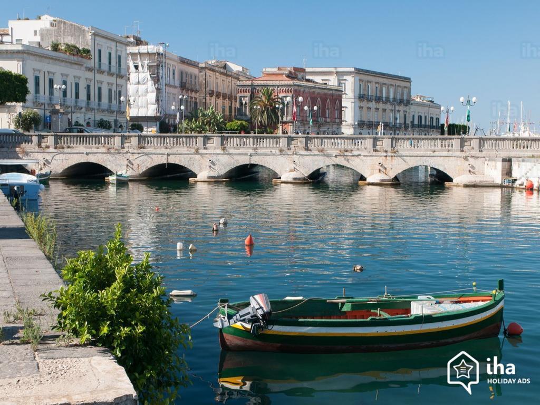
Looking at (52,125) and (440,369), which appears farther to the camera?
(52,125)

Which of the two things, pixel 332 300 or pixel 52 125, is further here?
pixel 52 125

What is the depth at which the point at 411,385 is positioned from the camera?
13289 mm

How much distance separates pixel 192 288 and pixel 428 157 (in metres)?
37.0

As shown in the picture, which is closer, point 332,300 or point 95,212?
point 332,300

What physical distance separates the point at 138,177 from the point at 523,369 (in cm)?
4623

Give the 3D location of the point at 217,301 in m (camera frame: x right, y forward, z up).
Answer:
(-1.34, 18.33, -2.53)

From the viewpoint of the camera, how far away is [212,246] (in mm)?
27062

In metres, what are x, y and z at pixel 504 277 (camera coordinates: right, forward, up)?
(7.08, 21.69, -2.27)

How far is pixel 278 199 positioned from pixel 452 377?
31.5 meters

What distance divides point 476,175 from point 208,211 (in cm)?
2409

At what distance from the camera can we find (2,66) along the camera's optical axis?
66.2 m

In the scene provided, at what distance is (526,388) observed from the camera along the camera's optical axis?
513 inches

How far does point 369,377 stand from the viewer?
13609 mm

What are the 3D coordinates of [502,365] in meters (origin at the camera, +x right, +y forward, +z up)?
(4.62, 14.28, -3.23)

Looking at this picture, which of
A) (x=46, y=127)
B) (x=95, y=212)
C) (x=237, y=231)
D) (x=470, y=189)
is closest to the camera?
(x=237, y=231)

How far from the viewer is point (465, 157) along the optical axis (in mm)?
53219

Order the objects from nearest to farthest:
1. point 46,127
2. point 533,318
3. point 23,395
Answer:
point 23,395 → point 533,318 → point 46,127

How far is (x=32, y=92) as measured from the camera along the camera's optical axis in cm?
6788

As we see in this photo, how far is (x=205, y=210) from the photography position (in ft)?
126

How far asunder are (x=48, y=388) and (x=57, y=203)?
1335 inches

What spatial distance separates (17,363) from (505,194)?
4248 cm

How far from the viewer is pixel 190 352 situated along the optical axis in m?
14.5
